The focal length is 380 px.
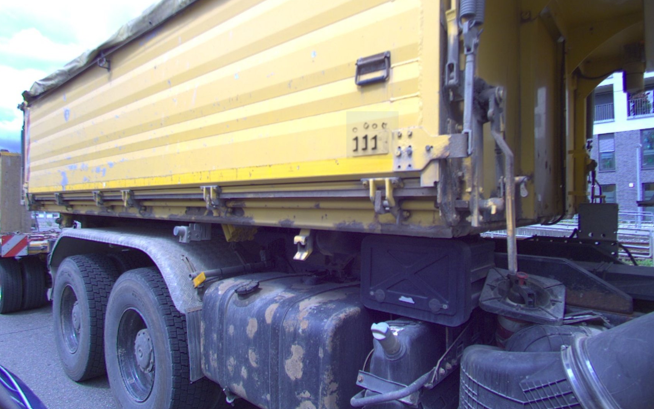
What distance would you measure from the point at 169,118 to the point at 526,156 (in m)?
1.46

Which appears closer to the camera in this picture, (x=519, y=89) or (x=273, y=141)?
(x=519, y=89)

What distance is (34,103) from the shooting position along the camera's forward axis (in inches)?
150

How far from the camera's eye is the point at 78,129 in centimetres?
296

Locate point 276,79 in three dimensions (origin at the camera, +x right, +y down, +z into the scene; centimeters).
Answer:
(-20, -48, 150)

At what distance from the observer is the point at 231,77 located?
1.57 m

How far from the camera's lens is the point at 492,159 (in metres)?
1.03

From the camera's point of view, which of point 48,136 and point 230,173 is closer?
point 230,173

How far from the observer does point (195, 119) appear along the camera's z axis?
1.63 m

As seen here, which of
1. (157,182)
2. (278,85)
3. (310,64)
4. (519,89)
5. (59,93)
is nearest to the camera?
(519,89)

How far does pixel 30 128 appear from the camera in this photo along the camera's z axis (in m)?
3.89

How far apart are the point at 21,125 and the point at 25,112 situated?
0.24 meters

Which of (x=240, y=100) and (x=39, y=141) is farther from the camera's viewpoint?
(x=39, y=141)

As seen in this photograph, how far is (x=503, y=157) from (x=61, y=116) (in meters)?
3.45

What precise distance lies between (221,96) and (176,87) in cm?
45

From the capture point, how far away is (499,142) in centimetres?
128

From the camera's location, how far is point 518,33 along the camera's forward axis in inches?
48.6

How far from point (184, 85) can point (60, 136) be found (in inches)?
91.4

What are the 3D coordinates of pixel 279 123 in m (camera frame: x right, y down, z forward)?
(-0.24, -0.39, 1.87)

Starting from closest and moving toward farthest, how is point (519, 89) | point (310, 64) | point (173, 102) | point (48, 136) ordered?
point (519, 89)
point (310, 64)
point (173, 102)
point (48, 136)

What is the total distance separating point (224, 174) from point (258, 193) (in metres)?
0.19

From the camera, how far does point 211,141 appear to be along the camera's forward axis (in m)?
1.96

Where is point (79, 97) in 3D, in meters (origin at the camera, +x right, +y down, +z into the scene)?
(-1.92, -0.81, 2.92)
